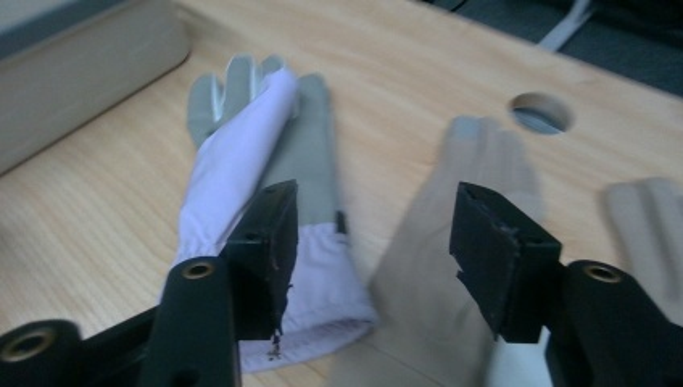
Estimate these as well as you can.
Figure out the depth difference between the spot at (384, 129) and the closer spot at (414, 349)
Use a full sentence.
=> Relative to the camera, the spot at (384, 129) is deeper than the spot at (414, 349) by 10.0 cm.
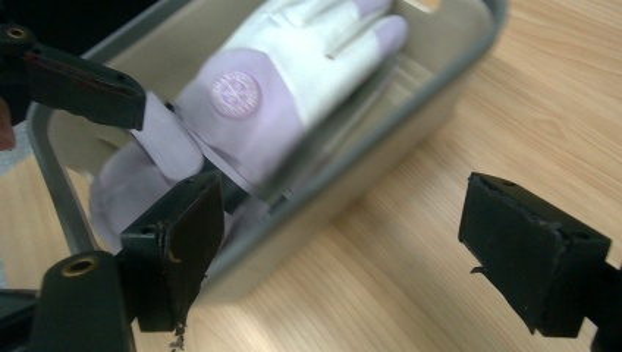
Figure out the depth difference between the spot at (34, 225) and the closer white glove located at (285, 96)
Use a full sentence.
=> Relative to the camera, the spot at (34, 225) is deeper than the white glove located at (285, 96) by 8.7 cm.
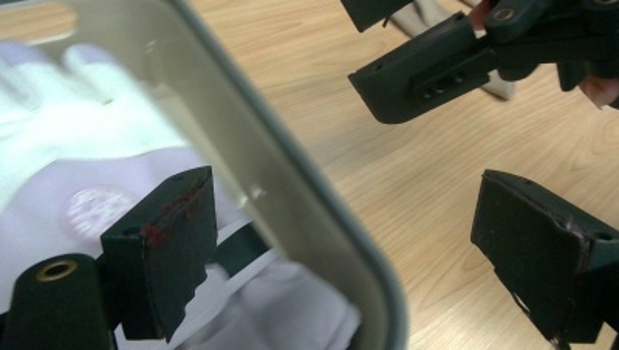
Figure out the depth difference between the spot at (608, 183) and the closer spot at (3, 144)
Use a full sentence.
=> Relative to the camera, the spot at (608, 183) is deeper than the spot at (3, 144) by 18.9 cm.
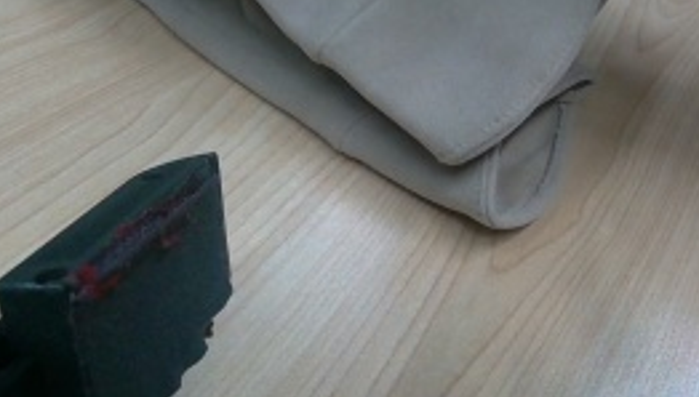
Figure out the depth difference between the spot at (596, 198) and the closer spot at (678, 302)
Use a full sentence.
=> Relative to the camera, the spot at (596, 198) is deeper than the spot at (678, 302) by 2.4 cm.
